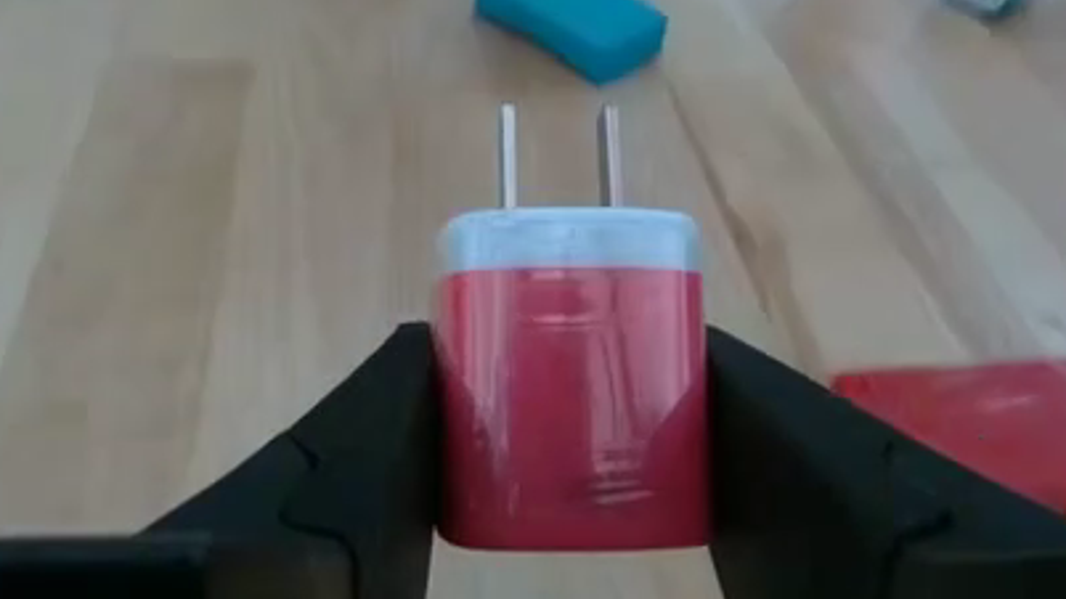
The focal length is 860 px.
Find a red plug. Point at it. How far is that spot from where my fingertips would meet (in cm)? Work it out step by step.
Where the fingertips would meet: pixel (556, 354), depth ≈ 11.0 cm
Red plug: pixel (568, 369), depth ≈ 8.6 cm
Forward = object depth − fingertip depth = 8.6 − 11.0 = -2.4 cm
Right of the fingertips ≈ -0.1 cm
Down from the fingertips ≈ -0.3 cm
Distance = √(forward² + right² + down²) = √((-2.4)² + (-0.1)² + (-0.3)²) = 2.4 cm
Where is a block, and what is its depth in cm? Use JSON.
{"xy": [1001, 441], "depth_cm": 17.6}
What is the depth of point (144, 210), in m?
0.238
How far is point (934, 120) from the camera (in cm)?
28.7
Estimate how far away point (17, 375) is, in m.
0.197
